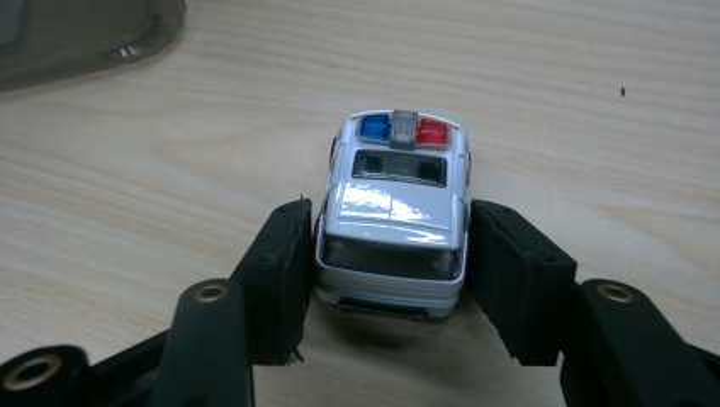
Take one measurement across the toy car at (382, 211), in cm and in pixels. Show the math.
Actual span ≈ 3.4 cm
Edges: (321, 207), (468, 218)
Span in pixels = √((468 − 321)² + (218 − 207)²) = 147 px
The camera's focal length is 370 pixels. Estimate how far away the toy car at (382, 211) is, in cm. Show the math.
Depth = focal length × actual span ÷ span in pixels = 370 × 3.4 ÷ 147 = 8.6 cm
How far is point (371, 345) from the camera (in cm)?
10.3
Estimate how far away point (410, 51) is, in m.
0.158
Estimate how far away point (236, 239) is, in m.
0.119
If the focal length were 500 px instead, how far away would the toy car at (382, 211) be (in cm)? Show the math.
Depth = focal length × actual span ÷ span in pixels = 500 × 3.4 ÷ 147 = 11.6 cm
